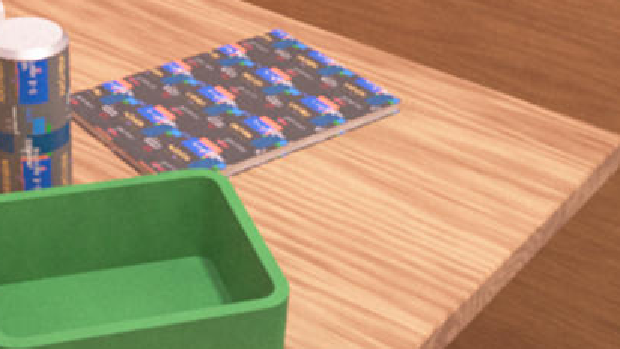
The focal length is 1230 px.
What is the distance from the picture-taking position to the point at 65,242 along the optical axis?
0.73 metres

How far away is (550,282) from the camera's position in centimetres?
127.1

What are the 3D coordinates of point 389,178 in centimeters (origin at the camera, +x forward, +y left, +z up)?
(87.8, -5.5, -0.3)

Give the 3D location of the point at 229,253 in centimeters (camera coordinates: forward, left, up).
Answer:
(73.3, 4.8, -4.7)

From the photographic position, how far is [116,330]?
2.017 feet

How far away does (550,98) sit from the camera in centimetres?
118.3

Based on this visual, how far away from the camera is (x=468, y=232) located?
2.721ft

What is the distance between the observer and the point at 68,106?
753 millimetres

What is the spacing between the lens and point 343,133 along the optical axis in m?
0.93

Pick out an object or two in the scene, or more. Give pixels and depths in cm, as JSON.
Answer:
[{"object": "bin", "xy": [113, 279], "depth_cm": 74.8}, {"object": "book", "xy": [229, 107], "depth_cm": 92.4}]

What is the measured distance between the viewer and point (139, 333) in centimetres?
61.8
